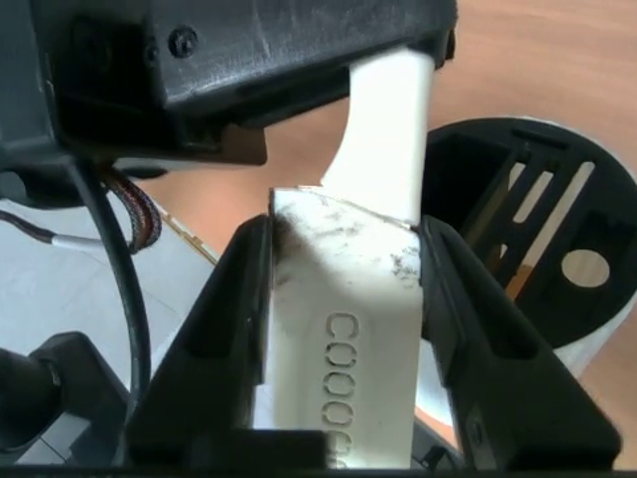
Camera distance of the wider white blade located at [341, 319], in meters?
0.118 m

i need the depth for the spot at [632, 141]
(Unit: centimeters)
45.7 cm

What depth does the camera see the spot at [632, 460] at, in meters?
0.317 m

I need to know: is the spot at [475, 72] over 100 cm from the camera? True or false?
False

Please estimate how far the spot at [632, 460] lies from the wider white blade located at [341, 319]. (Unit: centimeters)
33.0 cm

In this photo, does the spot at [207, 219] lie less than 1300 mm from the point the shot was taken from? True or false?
True

